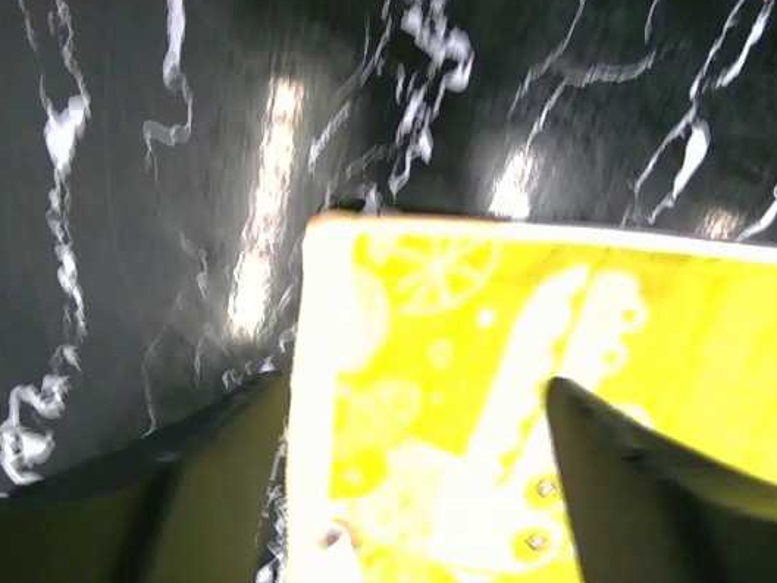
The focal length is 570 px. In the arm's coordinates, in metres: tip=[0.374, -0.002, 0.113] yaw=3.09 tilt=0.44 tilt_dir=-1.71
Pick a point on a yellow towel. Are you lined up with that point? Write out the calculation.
Yellow towel: at (739, 350)
Going straight down, the gripper lands at: (408, 264)
Gap right in the picture ≈ 0.150 m
Gap up in the picture ≈ -0.039 m
Picture right, in the arm's axes = (cos(yaw), sin(yaw)) = (cos(3.09), sin(3.09)) = (-0.999, 0.052)
Picture up, in the arm's axes = (-sin(yaw), cos(yaw)) = (-0.052, -0.999)
Move = gap right * picture right + gap up * picture up = 0.150 * (-0.999, 0.052) + (-0.039) * (-0.052, -0.999) = (-0.148, 0.047) m
Target = tip + move = (0.374, -0.002) + (-0.148, 0.047) = (0.226, 0.045) m
Distance to move = sqrt((-0.148)^2 + 0.047^2) = 0.155 m
Lined up (within 0.02 m)? 0.155 >= 0.02, so no
